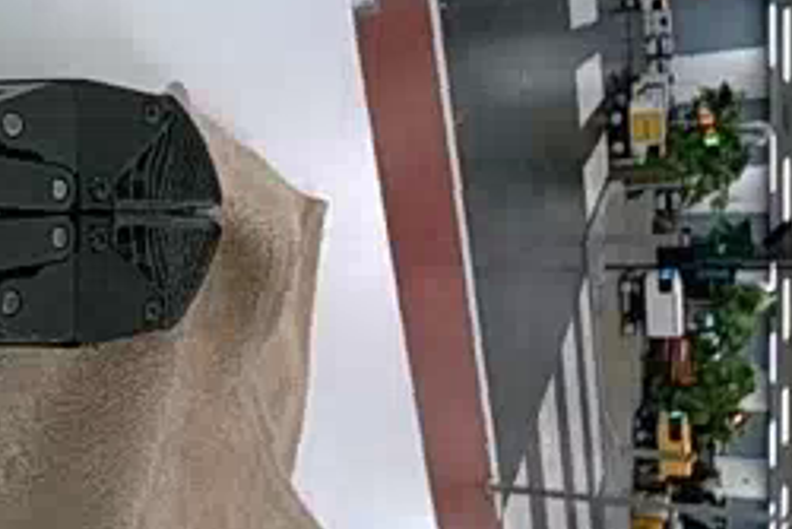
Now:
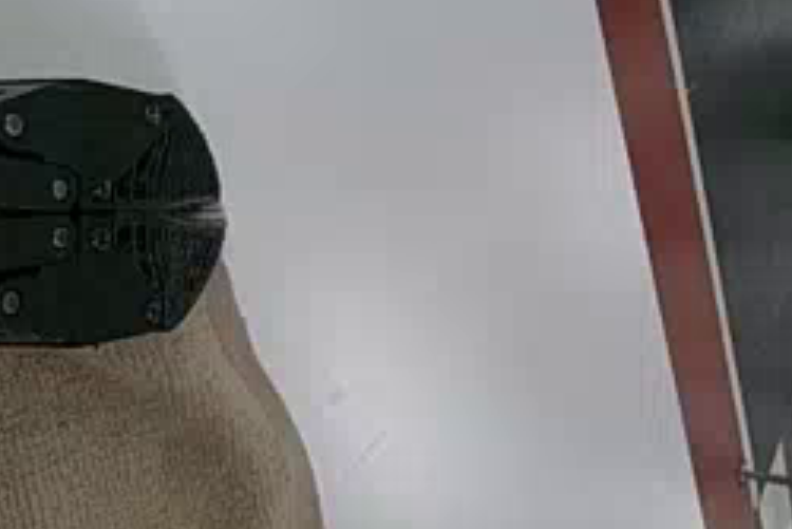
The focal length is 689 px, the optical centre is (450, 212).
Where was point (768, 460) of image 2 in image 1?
[512, 473]
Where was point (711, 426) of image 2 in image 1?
[462, 442]
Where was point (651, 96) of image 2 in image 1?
[420, 123]
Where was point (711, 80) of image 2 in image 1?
[476, 117]
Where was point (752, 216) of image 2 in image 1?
[507, 247]
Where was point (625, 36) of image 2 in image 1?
[399, 63]
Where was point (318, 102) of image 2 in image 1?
out of view
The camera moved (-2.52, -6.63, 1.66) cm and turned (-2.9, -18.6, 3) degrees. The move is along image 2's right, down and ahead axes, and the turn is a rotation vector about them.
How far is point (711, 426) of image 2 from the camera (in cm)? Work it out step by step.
Same point in image 1: (462, 442)
Lens distortion: small
Corrected for the turn = (462, 442) rotated by (2.9, 18.6, -3) degrees = (705, 410)
Parallax in y = 410 - 426 = -16 px
Pixels from centre = 410 - 212 = 198 px
Depth = (focal length · move down - pixels from centre · move ahead) / parallax = (689 · (-6.63) - 198 · 1.66) / (-16) = (-4568.07 - 328.68) / (-16) = -4896.75 / (-16) = 306.0 cm
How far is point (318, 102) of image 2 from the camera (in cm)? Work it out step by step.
Same point in image 1: out of view, so can't triangulate
Estimated depth ≈ 26.4 cm
